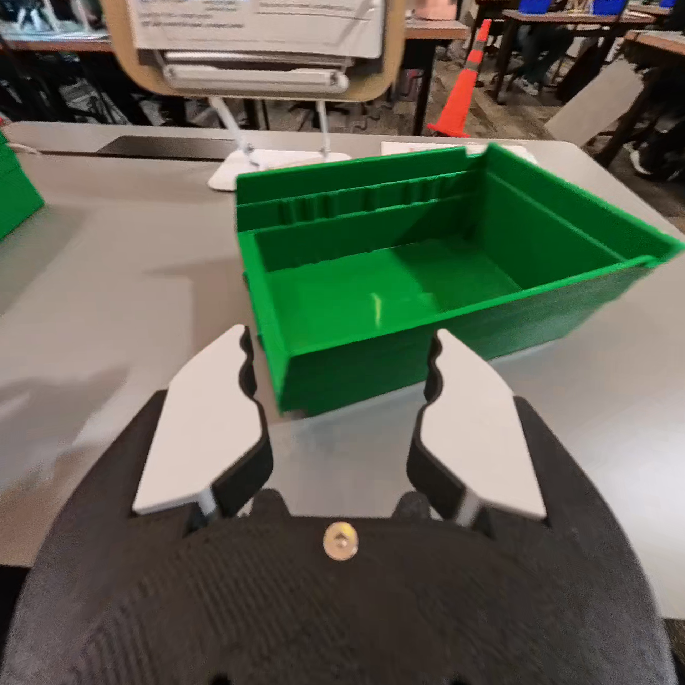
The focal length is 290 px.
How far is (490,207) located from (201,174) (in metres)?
0.46

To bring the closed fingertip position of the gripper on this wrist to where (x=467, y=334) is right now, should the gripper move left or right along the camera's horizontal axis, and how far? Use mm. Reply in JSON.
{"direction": "right", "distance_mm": 83}

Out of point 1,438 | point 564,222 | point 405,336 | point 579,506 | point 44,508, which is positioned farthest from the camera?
point 564,222

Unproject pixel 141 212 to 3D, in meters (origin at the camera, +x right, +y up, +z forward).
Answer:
(-0.288, 0.186, 0.412)

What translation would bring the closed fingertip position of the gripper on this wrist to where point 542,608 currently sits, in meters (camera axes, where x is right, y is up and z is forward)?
(0.030, -0.047, -0.102)

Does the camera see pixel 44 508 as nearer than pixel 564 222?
Yes

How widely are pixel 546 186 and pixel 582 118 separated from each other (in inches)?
100.85

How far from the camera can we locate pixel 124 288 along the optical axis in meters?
0.31

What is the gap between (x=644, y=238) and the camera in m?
0.21

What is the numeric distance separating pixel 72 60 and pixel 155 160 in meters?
1.74

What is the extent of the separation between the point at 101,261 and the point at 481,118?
390.3 cm

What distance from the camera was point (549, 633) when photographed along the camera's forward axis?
4.1cm

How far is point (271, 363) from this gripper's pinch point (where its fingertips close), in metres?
0.07

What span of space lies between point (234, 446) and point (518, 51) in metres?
5.45

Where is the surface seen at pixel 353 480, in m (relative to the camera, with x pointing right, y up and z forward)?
(0.007, -0.095, 0.198)

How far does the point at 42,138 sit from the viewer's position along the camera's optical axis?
0.58 meters

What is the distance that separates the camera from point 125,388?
0.783 ft

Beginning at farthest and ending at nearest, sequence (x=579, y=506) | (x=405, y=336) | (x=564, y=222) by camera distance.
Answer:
1. (x=564, y=222)
2. (x=405, y=336)
3. (x=579, y=506)

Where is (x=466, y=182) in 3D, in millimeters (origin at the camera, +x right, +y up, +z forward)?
(144, 185, 333)

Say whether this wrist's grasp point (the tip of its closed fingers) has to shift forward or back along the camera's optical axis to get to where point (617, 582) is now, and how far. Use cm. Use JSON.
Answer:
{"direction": "back", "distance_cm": 9.6}

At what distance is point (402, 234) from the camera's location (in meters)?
0.36

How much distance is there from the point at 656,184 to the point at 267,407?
319.1 cm

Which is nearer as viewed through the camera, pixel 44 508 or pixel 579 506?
pixel 579 506

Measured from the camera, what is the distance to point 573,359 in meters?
0.26

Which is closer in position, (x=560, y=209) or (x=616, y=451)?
(x=616, y=451)

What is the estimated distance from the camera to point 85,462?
0.663 ft

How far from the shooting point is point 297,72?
12.82 inches
